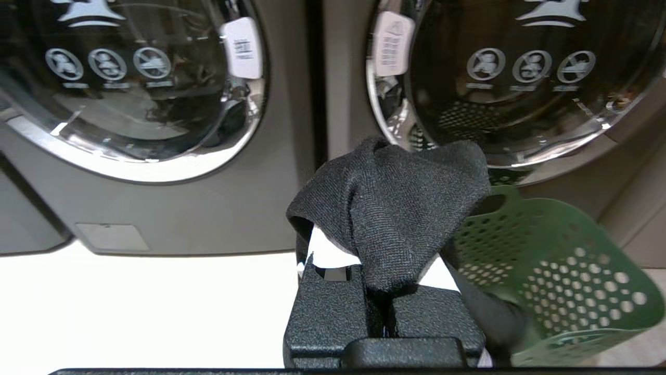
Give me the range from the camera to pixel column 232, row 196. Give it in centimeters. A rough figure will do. 78 cm
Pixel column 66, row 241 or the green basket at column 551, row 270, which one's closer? The green basket at column 551, row 270
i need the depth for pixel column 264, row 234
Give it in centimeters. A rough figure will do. 88 cm
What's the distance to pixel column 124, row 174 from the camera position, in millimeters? 711 mm
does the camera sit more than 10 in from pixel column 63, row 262 Yes
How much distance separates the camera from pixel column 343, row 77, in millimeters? 578 mm
